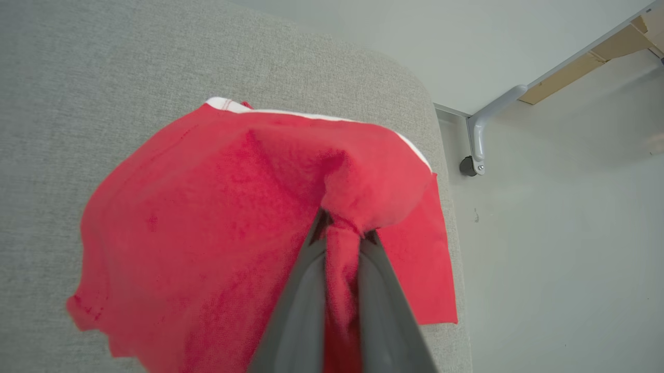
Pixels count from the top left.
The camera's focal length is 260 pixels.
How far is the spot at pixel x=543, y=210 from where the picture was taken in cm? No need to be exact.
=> 81
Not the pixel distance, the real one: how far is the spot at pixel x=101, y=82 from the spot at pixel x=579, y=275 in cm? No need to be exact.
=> 114
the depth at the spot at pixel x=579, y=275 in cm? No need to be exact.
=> 75
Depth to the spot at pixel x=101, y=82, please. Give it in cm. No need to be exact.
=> 18
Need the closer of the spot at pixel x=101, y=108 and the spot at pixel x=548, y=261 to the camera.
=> spot at pixel x=101, y=108
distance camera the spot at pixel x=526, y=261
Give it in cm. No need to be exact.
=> 72
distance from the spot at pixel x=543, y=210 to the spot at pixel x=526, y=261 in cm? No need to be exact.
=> 21
